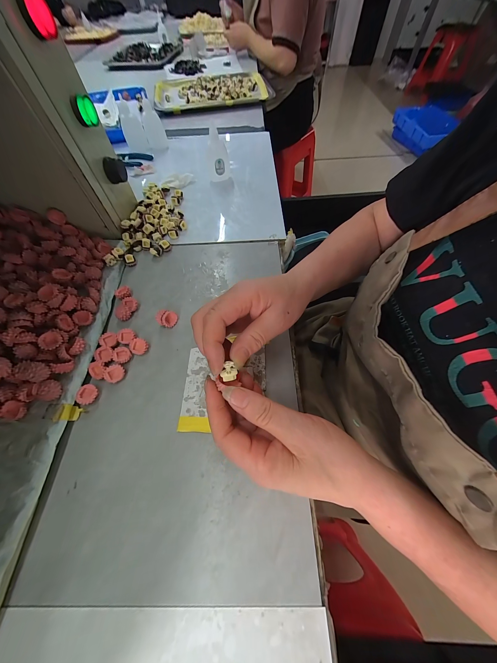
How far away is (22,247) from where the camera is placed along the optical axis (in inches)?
11.57

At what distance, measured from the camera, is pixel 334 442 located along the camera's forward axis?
15.6 cm

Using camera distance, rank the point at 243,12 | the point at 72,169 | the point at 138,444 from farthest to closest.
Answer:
the point at 243,12 > the point at 72,169 > the point at 138,444

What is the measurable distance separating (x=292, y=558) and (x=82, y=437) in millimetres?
222

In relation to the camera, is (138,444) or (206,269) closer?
(138,444)

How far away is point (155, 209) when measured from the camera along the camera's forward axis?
391 mm

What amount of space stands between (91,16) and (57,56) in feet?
7.939

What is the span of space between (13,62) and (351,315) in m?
0.406

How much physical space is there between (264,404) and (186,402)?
0.109 metres

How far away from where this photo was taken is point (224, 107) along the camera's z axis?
61.9 centimetres

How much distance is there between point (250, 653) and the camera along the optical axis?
0.156m

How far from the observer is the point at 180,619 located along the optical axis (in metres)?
0.165

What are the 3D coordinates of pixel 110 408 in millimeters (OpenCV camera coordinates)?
(-149, 82, 240)

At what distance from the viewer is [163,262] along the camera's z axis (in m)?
0.344

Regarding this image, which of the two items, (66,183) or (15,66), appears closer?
(15,66)

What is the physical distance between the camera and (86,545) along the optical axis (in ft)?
0.616

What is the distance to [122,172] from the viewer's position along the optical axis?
32.8 centimetres

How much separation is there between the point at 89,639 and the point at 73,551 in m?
0.056

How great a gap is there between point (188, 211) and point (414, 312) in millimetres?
383

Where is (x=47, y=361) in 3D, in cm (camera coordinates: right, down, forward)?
(-21.7, 3.2, 24.0)

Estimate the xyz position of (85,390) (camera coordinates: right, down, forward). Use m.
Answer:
(-0.177, 0.064, 0.242)

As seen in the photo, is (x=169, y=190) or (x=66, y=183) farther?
(x=169, y=190)

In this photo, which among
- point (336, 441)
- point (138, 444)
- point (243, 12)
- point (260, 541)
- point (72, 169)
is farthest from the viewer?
point (243, 12)
